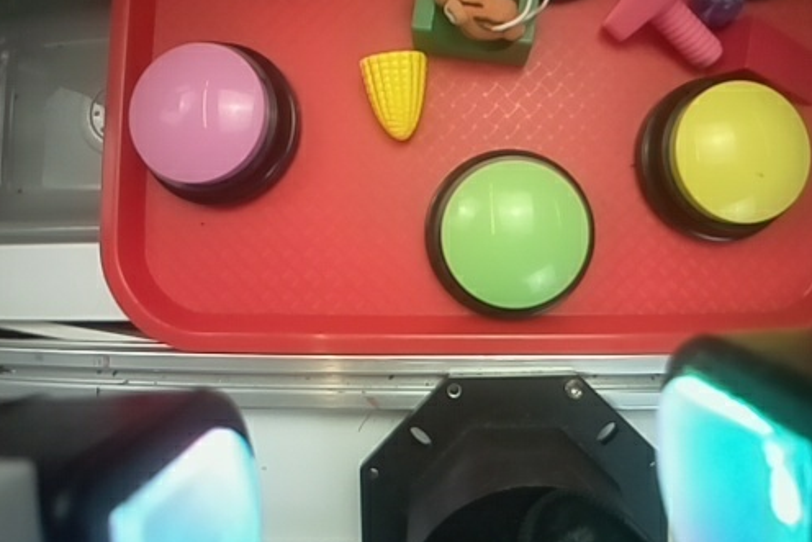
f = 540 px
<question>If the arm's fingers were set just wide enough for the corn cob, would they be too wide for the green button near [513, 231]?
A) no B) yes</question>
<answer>A</answer>
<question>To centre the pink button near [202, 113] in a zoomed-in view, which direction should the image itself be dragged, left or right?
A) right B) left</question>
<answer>A</answer>
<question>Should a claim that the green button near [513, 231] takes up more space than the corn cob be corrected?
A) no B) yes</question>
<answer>A</answer>
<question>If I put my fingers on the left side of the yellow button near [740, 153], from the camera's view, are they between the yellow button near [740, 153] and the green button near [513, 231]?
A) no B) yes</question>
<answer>B</answer>
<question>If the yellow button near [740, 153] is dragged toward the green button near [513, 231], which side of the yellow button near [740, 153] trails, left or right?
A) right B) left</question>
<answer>A</answer>
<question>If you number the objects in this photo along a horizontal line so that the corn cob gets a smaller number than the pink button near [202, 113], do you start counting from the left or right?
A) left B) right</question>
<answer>B</answer>
